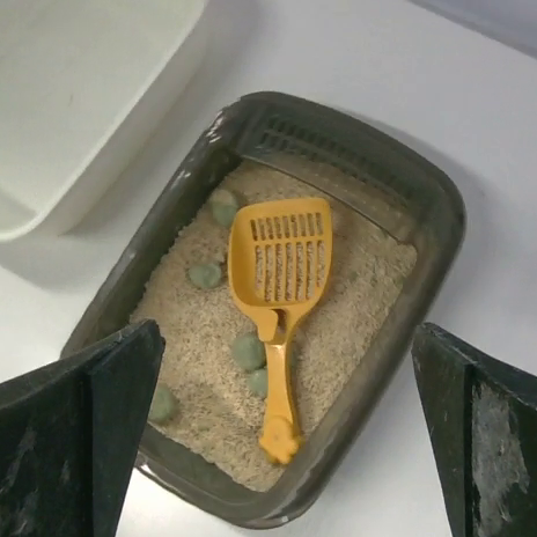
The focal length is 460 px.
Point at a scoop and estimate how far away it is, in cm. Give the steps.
Pixel: (279, 259)
Endpoints: (280, 200), (280, 463)
Span in pixels = 463 - 200 = 263 px
Actual span ≈ 24.1 cm
Distance = focal length · actual span / span in pixels = 460 · 24.1 / 263 = 42.2 cm
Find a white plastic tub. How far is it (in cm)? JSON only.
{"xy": [48, 92], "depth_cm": 54.3}
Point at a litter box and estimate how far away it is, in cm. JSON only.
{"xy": [277, 130], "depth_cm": 41.1}
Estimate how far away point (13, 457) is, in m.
0.07
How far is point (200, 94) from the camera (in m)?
0.52
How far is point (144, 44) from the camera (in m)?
0.54
